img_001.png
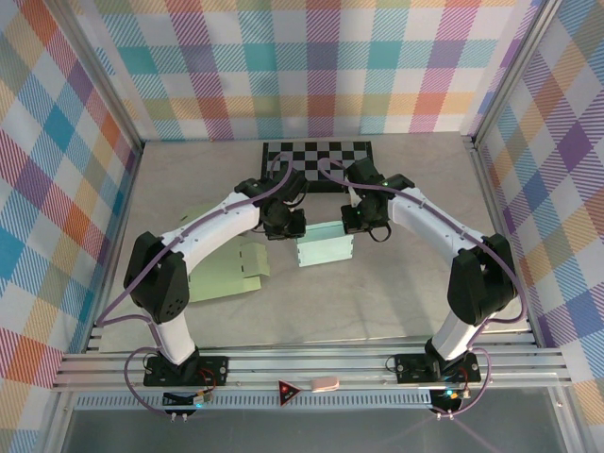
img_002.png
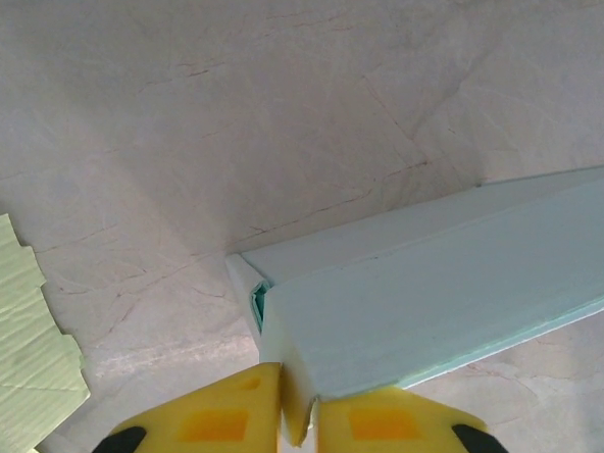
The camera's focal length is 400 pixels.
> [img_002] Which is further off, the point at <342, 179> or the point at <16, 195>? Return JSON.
{"estimate": "point at <342, 179>"}
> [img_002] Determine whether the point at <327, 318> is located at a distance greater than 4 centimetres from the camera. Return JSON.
{"estimate": true}
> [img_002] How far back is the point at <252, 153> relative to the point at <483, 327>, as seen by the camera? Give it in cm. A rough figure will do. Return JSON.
{"estimate_cm": 11}
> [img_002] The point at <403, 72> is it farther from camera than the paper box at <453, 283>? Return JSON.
{"estimate": true}
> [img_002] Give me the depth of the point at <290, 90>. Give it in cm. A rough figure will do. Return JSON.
{"estimate_cm": 19}
